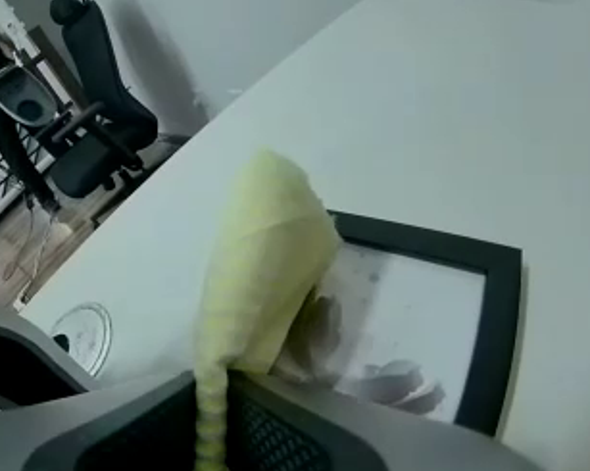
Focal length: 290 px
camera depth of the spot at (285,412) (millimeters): 74
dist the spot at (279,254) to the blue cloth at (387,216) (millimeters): Not in the image.
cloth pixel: (248,304)
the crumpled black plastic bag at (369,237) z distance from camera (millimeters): Not visible.
